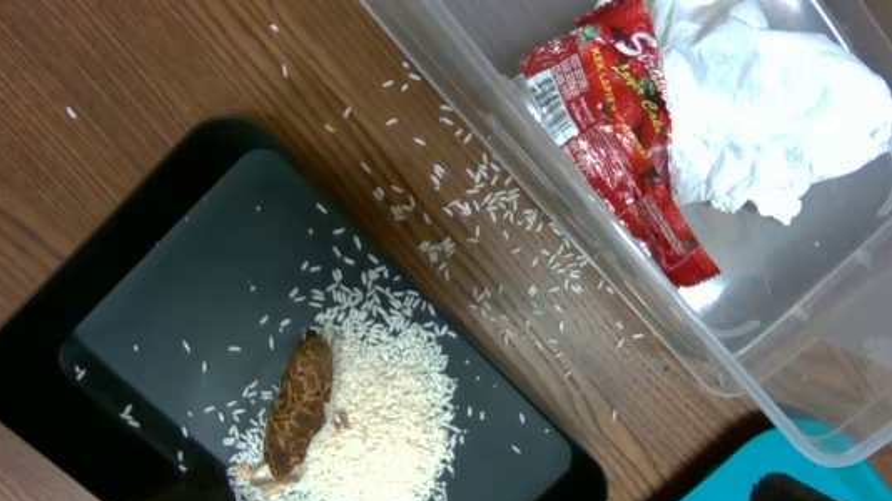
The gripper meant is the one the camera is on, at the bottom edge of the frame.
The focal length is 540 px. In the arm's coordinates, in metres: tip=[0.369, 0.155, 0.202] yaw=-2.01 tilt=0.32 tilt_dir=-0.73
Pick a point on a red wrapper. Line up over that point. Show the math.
Red wrapper: at (595, 75)
Spot straight below the gripper: (459, 308)
Error right in the picture: about 0.060 m
Error up in the picture: about 0.113 m
Picture right, in the arm's axes = (cos(yaw), sin(yaw)) = (cos(-2.01), sin(-2.01)) = (-0.425, -0.905)
Picture up, in the arm's axes = (-sin(yaw), cos(yaw)) = (0.905, -0.425)
Move = error right * picture right + error up * picture up = 0.060 * (-0.425, -0.905) + 0.113 * (0.905, -0.425) = (0.077, -0.102) m
Goal = tip + move = (0.369, 0.155) + (0.077, -0.102) = (0.446, 0.053) m
Distance to move = sqrt(0.077^2 + (-0.102)^2) = 0.128 m
Lined up before moving (within 0.02 m)? 0.128 >= 0.02, so no
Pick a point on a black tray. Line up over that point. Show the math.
Black tray: at (119, 301)
Spot straight below the gripper: (459, 308)
Error right in the picture: about -0.178 m
Error up in the picture: about 0.005 m
Picture right, in the arm's axes = (cos(yaw), sin(yaw)) = (cos(-2.01), sin(-2.01)) = (-0.425, -0.905)
Picture up, in the arm's axes = (-sin(yaw), cos(yaw)) = (0.905, -0.425)
Move = error right * picture right + error up * picture up = -0.178 * (-0.425, -0.905) + 0.005 * (0.905, -0.425) = (0.080, 0.159) m
Goal = tip + move = (0.369, 0.155) + (0.080, 0.159) = (0.449, 0.314) m
Distance to move = sqrt(0.080^2 + 0.159^2) = 0.178 m
Lined up before moving (within 0.02 m)? 0.178 >= 0.02, so no
